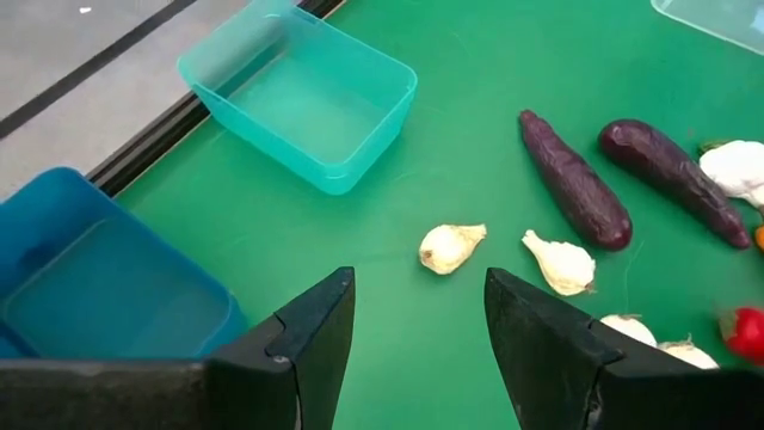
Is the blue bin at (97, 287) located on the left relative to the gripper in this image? Yes
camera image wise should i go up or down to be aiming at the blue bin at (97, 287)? In my own camera frame, to point at the blue bin at (97, 287) I have to go down.
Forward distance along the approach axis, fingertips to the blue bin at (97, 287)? The axial distance from the jaws to the blue bin at (97, 287) is 16.9 cm.
